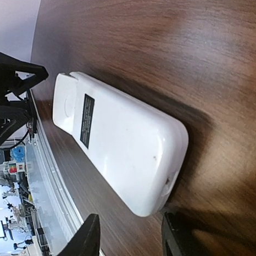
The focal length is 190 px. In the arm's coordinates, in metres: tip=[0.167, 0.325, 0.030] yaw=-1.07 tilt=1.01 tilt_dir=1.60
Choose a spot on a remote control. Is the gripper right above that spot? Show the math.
Remote control: pixel (115, 141)
Where the gripper would land: (156, 212)
Offset right in the picture ≈ -0.010 m
Offset up in the picture ≈ 0.044 m
Picture right, in the arm's axes = (cos(yaw), sin(yaw)) = (cos(-1.07), sin(-1.07)) = (0.480, -0.877)
Picture up, in the arm's axes = (-sin(yaw), cos(yaw)) = (0.877, 0.480)
Move = offset right × picture right + offset up × picture up = -0.010 × (0.480, -0.877) + 0.044 × (0.877, 0.480) = (0.034, 0.030) m
New position = tip + move = (0.167, 0.325) + (0.034, 0.030) = (0.201, 0.355) m
Distance to move = √(0.034² + 0.030²) = 0.045 m
Lined up (within 0.02 m)? 0.045 ≥ 0.02, so no
